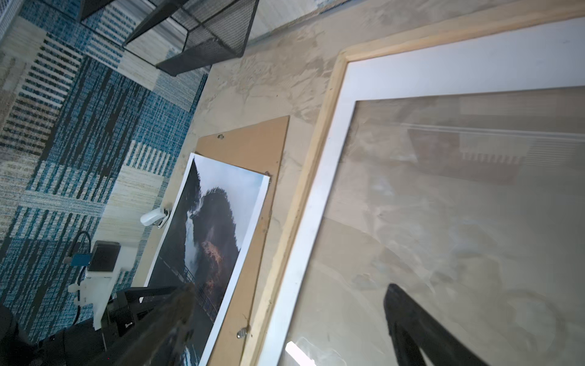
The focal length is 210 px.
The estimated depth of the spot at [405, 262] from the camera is 0.177m.
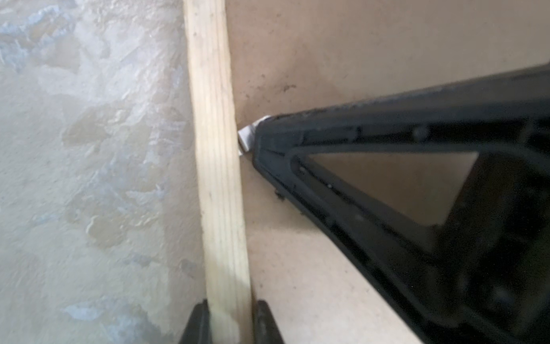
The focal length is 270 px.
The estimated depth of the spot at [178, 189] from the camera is 0.103m.
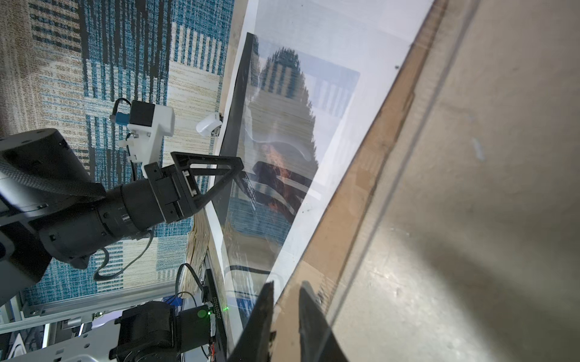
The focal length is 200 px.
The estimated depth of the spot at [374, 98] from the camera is 0.121m.
